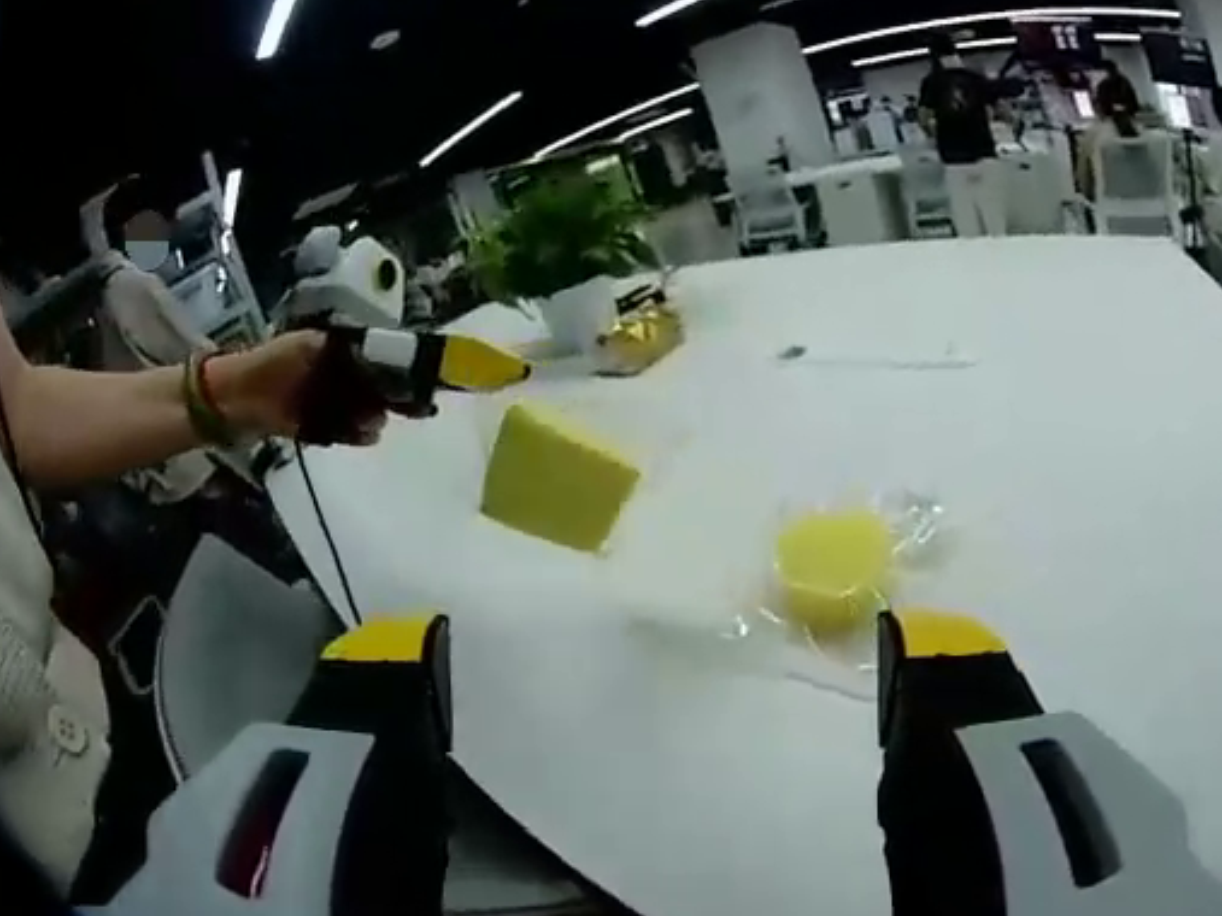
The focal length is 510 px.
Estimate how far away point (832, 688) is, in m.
0.248
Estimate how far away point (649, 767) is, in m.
0.234
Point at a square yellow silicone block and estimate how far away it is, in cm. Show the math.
Location: (557, 483)
Endpoints: (493, 450), (618, 512)
Apparent span = sqrt((618 - 493)^2 + (512 - 450)^2) = 140 px
True span ≈ 8.0 cm
Distance = focal length * true span / apparent span = 510 * 8.0 / 140 = 29.1 cm
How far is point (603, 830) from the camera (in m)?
0.200
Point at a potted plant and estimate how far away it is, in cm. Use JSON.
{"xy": [570, 235], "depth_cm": 86.9}
